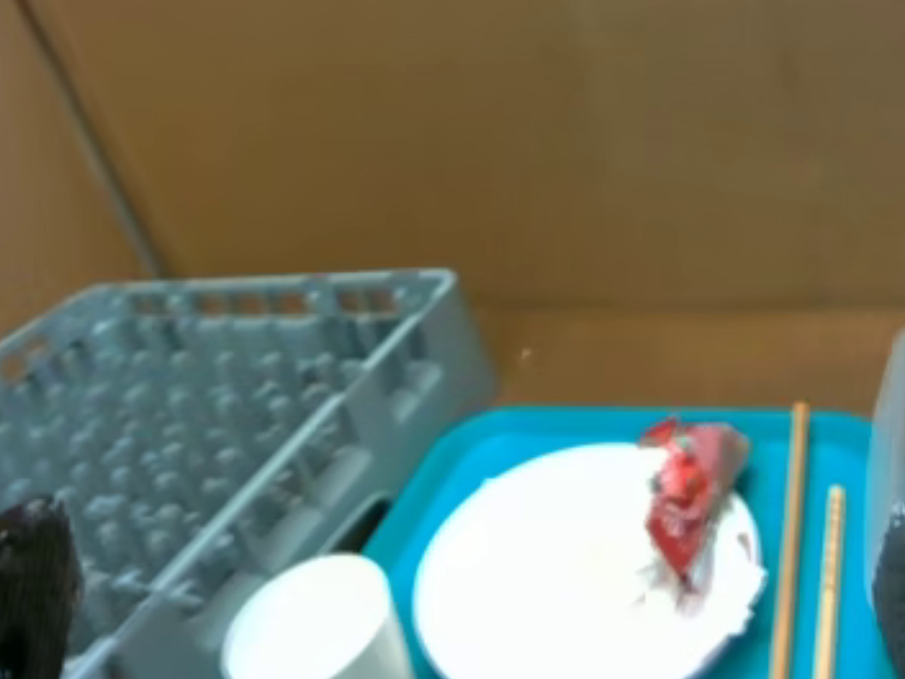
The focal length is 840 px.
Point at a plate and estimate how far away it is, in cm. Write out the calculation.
Position in the image: (551, 623)
Opposite edges: (417, 573), (764, 573)
Span in the image = 764 - 417 = 347 px
True span ≈ 18.9 cm
Distance = focal length * true span / span in the image = 840 * 18.9 / 347 = 45.8 cm
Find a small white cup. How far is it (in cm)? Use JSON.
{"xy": [312, 641], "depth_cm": 36.6}
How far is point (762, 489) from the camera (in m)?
0.476
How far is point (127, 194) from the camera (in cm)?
103.5
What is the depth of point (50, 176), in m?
1.040
